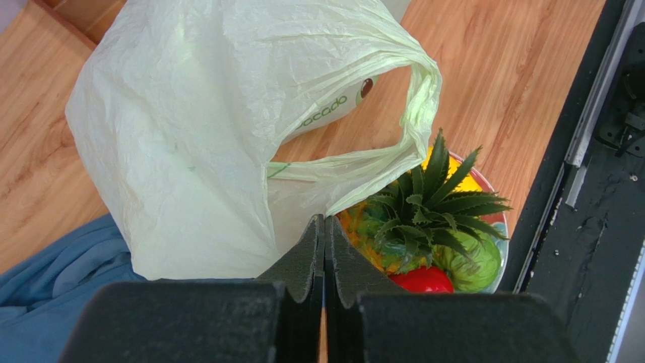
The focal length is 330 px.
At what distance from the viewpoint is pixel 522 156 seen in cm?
43.3

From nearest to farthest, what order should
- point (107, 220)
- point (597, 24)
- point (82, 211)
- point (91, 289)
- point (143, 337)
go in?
point (143, 337)
point (91, 289)
point (107, 220)
point (82, 211)
point (597, 24)

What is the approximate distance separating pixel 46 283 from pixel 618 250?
2.166 feet

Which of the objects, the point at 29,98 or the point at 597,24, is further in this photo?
the point at 597,24

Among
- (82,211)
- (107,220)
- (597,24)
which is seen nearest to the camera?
(107,220)

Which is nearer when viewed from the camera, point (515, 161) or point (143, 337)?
point (143, 337)

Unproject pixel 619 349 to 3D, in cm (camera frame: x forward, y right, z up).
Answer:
(39.2, 35.4, -19.9)

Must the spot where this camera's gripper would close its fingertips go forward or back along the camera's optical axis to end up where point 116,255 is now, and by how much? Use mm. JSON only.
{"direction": "forward", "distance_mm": 177}

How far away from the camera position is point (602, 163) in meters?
0.435

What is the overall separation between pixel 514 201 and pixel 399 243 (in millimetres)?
241

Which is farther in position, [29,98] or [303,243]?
[29,98]

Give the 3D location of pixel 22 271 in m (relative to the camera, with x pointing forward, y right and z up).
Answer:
(0.332, -0.312, -0.089)

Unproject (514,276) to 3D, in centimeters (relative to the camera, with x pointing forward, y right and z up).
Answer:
(41.1, 23.8, -11.6)

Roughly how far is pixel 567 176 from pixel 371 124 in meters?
0.273

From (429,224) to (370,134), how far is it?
0.663 feet

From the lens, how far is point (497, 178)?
1.398 ft

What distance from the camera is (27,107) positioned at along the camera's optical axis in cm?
40.6

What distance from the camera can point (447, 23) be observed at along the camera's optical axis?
461mm

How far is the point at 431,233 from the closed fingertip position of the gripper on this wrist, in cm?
12.8

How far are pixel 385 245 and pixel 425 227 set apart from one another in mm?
41

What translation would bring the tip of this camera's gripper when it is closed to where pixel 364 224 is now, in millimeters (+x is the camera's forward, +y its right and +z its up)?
(144, 34, -16)

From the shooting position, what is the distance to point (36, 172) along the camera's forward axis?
1.290ft

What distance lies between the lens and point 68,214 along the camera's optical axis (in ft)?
1.269

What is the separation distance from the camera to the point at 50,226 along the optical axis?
0.383 metres

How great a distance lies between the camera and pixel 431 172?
249 mm

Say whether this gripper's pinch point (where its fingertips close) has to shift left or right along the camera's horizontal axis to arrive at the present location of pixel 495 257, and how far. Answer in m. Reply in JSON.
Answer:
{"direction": "right", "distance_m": 0.170}

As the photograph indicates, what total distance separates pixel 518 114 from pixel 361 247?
31.0cm
